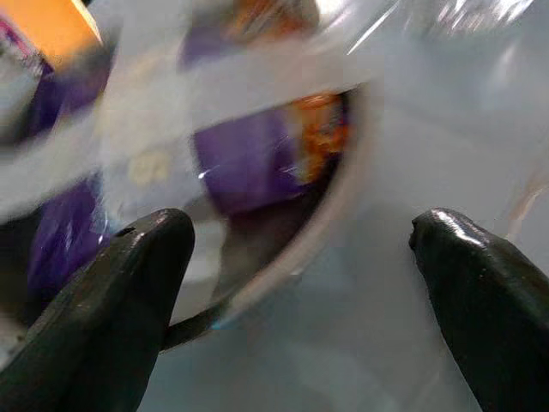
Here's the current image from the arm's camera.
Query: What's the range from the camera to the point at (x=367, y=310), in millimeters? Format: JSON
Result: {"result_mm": 98}
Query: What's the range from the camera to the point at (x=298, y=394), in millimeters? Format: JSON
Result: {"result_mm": 95}
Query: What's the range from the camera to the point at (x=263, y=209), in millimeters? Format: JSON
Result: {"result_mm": 108}
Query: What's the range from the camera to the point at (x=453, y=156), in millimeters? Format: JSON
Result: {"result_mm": 131}
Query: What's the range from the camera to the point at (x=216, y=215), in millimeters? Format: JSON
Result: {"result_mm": 109}
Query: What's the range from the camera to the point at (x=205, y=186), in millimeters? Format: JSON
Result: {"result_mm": 110}
